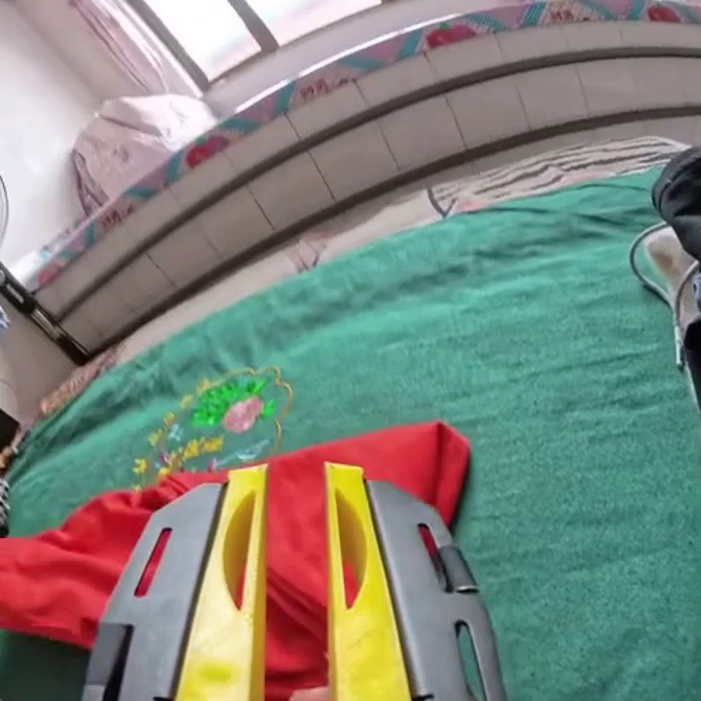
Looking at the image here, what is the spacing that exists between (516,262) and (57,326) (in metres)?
1.740

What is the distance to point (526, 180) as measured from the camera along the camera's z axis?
0.800m

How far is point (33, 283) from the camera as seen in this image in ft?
5.192

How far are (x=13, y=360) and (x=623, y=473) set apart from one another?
2147 millimetres

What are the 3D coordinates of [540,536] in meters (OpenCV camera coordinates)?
(0.152, 0.132, 0.270)

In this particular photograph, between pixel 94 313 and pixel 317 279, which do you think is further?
pixel 94 313

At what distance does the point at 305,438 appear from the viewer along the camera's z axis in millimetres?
462

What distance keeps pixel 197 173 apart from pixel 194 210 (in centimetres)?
14.7

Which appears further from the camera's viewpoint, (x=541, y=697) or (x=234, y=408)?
(x=234, y=408)

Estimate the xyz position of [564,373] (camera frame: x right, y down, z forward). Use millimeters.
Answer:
(217, 11, 385)

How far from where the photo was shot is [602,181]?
647 mm

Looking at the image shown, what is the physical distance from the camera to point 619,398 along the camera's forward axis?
1.109 feet

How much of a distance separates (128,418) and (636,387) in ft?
2.920

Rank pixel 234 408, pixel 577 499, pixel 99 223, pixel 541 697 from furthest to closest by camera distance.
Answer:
pixel 99 223
pixel 234 408
pixel 577 499
pixel 541 697

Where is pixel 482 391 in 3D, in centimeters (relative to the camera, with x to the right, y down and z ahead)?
(13.6, 3.7, 40.9)

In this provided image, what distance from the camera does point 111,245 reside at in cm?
152.9

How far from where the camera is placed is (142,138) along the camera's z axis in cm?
234.0

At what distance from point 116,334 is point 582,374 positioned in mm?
1914

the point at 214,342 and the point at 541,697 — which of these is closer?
the point at 541,697

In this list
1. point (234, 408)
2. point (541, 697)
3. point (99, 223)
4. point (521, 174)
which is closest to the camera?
point (541, 697)

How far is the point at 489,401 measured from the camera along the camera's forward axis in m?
0.395

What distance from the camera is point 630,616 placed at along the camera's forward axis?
0.196m

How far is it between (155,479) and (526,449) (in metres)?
0.530
